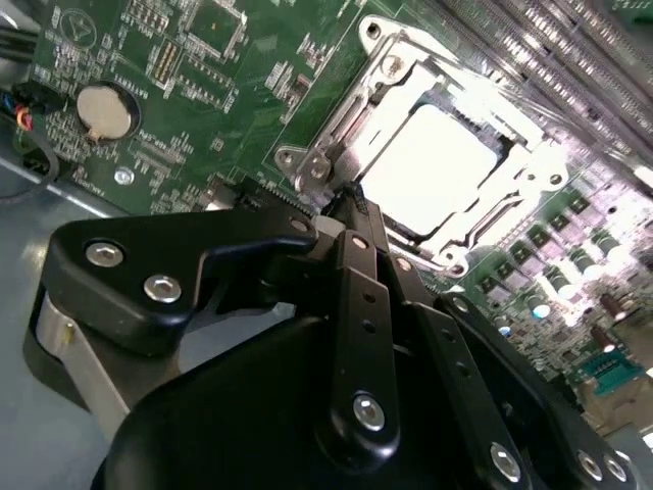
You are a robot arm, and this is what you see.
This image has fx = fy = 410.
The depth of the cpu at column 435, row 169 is 6.2 inches.
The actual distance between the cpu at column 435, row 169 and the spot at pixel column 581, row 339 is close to 5.3 inches.
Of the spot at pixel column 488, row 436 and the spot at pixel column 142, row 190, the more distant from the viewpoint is the spot at pixel column 142, row 190.
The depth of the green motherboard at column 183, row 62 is 5.8 inches.
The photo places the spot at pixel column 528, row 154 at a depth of 6.1 inches.
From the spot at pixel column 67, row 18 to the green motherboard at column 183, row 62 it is 1.6 inches.
